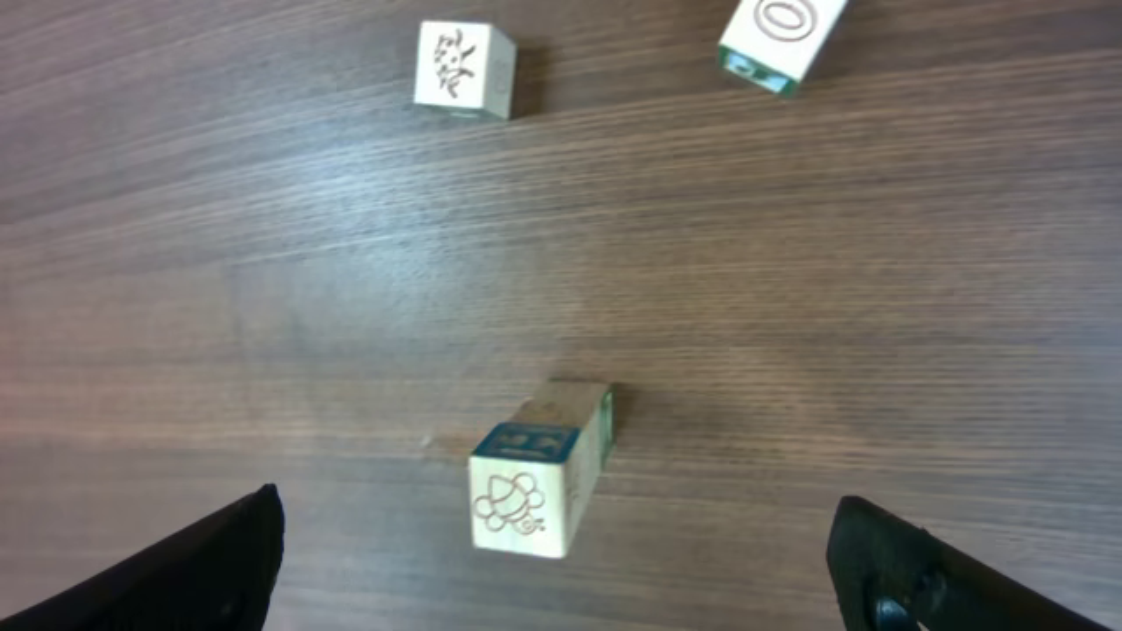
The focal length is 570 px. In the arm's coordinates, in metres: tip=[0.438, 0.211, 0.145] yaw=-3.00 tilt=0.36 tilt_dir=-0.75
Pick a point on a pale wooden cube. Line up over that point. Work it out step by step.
Pale wooden cube: pixel (539, 458)
Spot straight below the gripper: (642, 342)
Error right in the image ≈ -0.022 m
Error up in the image ≈ -0.020 m
Image right, in the arm's axes = (cos(yaw), sin(yaw)) = (cos(-3.00), sin(-3.00)) = (-0.990, -0.141)
Image up, in the arm's axes = (-sin(yaw), cos(yaw)) = (0.141, -0.990)
Move = error right × image right + error up × image up = -0.022 × (-0.990, -0.141) + (-0.020) × (0.141, -0.990) = (0.019, 0.023) m
New position = tip + move = (0.438, 0.211) + (0.019, 0.023) = (0.457, 0.234) m
Distance to move = √(0.019² + 0.023²) = 0.030 m
Lined up to begin with (within 0.02 m)? 0.030 ≥ 0.02, so no
